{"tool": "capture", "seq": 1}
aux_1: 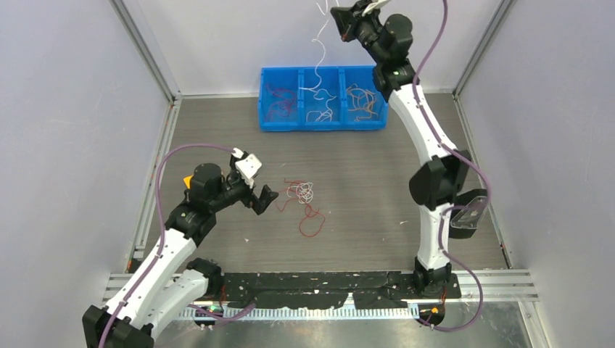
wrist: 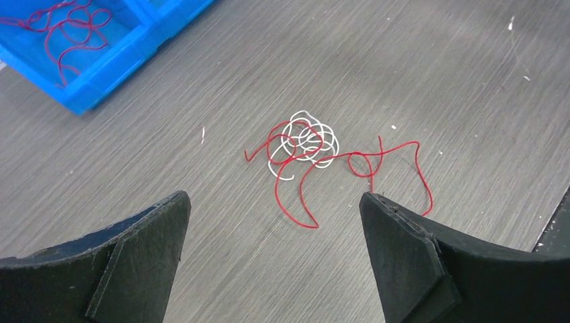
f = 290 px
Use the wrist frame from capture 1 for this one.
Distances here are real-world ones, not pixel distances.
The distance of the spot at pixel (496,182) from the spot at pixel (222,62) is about 0.378 m.
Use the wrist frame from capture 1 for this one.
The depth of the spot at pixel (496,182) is 0.328 m.
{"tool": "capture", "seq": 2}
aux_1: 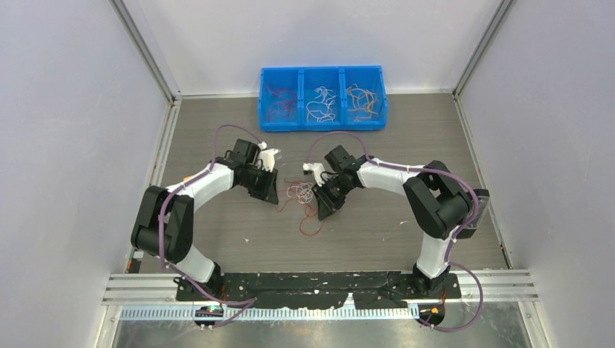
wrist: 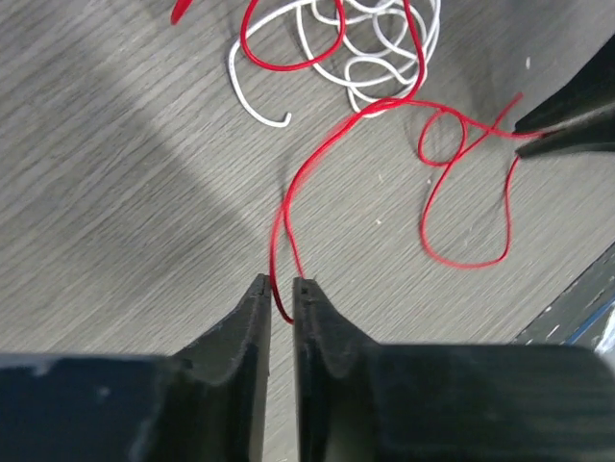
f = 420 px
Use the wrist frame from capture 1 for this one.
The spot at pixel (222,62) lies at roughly 0.413 m from the camera.
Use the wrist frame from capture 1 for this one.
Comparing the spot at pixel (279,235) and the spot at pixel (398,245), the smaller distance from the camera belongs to the spot at pixel (398,245).
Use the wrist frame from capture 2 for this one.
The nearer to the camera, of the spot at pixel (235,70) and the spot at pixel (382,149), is the spot at pixel (235,70).
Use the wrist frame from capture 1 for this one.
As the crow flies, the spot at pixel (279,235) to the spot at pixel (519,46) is 0.404 m.
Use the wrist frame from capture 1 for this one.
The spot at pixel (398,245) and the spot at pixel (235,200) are 0.261 m apart.
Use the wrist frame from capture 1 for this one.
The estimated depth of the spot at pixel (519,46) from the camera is 0.386 m.
